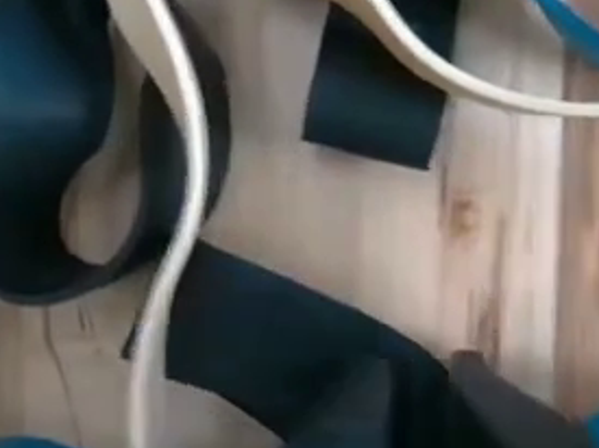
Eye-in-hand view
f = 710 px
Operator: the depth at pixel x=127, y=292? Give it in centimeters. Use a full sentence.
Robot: The range from the camera to pixel x=127, y=292 is 11.7 centimeters.
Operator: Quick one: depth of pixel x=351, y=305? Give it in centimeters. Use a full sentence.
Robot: The camera sees pixel x=351, y=305 at a depth of 11.1 centimeters.
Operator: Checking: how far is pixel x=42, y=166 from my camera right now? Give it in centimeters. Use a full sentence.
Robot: Looking through the camera, pixel x=42, y=166 is about 10.3 centimeters away.
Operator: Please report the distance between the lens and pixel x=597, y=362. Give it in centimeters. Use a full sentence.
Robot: From the viewpoint of this photo, pixel x=597, y=362 is 10.5 centimeters away.
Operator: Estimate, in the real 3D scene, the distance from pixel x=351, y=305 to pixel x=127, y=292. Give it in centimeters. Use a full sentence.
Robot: A string stretched from pixel x=351, y=305 to pixel x=127, y=292 would measure 3.7 centimeters.
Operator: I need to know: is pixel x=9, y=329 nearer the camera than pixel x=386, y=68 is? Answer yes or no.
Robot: no
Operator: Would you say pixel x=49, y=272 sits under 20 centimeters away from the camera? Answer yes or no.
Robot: yes
